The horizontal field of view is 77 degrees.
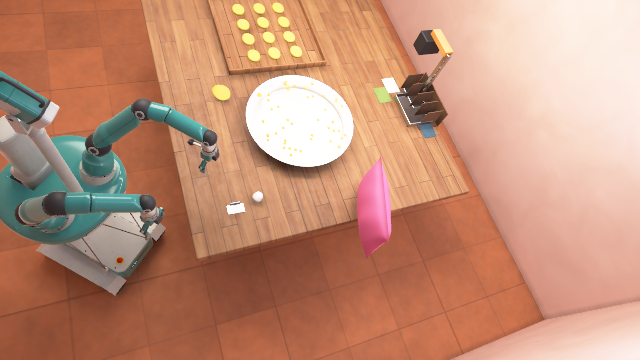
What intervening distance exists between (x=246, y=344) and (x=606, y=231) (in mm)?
2406

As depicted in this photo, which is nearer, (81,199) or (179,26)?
(81,199)

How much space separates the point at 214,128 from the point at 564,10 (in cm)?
230.9

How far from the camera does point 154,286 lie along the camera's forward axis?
2.61 m

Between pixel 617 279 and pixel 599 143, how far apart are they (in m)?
0.87

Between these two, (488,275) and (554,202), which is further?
(488,275)

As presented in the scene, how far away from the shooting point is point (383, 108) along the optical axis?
9.160 feet

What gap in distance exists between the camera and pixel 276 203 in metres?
2.29

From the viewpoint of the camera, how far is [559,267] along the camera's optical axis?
2956 millimetres

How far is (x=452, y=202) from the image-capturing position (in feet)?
11.36

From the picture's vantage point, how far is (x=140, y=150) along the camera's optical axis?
3.00 m

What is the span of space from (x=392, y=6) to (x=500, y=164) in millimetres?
2071

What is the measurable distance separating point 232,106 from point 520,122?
2.11 m

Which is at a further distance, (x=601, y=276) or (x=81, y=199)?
(x=601, y=276)

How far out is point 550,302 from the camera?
121.62 inches

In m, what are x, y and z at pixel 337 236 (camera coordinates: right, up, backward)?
(0.133, -0.428, -3.070)

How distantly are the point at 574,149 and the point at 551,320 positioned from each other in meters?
1.28

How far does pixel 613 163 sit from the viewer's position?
2.46 metres

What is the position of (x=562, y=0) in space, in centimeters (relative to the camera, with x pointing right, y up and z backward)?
(153.3, 113.5, -256.1)

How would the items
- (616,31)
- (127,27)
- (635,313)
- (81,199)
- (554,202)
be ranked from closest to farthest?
(81,199) < (635,313) < (616,31) < (554,202) < (127,27)

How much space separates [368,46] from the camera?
119.29 inches

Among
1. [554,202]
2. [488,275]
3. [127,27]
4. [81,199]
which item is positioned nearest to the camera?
[81,199]

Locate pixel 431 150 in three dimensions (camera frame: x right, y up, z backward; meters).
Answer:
(0.750, 0.199, -2.726)
